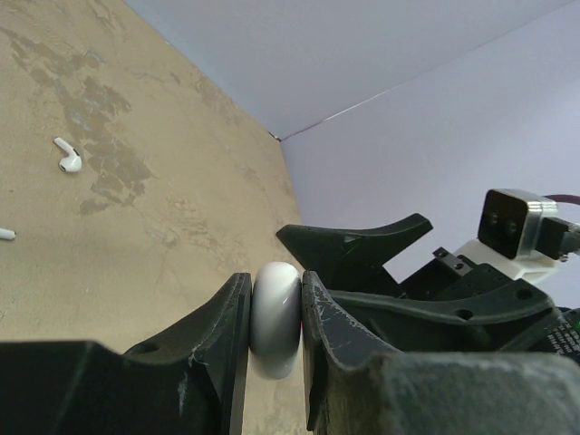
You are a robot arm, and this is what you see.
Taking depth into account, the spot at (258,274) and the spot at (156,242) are 26 cm apart.
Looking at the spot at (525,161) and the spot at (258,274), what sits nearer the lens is the spot at (258,274).
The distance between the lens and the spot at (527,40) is 77 cm.
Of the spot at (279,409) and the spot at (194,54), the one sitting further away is the spot at (194,54).
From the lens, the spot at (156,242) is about 37 cm away.
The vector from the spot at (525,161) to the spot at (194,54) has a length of 68 cm.
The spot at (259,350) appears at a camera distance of 13 cm.
